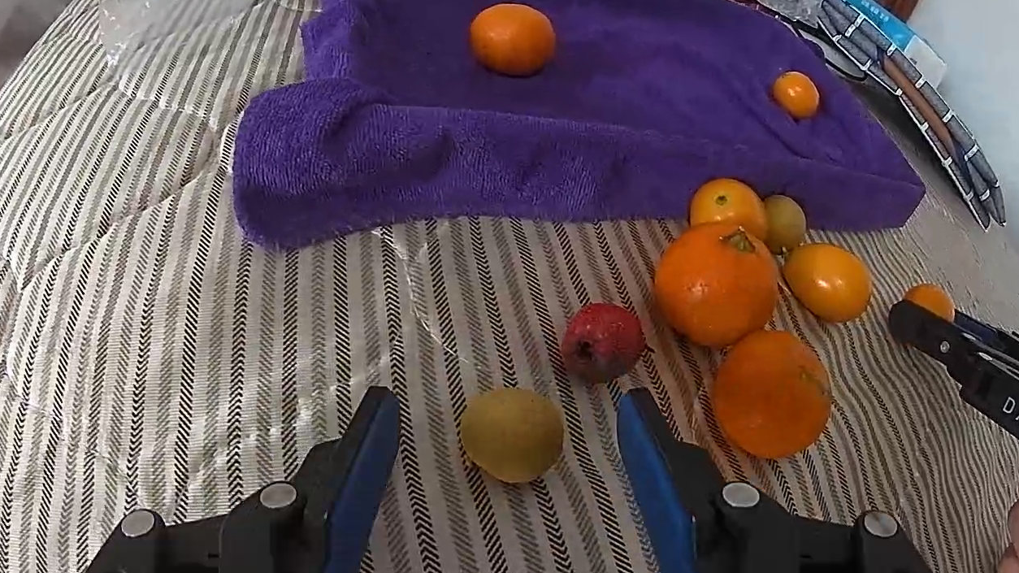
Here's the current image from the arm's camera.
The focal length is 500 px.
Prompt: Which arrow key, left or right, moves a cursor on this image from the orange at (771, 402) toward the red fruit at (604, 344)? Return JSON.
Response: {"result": "left"}

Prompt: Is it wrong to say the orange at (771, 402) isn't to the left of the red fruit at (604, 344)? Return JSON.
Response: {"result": "no"}

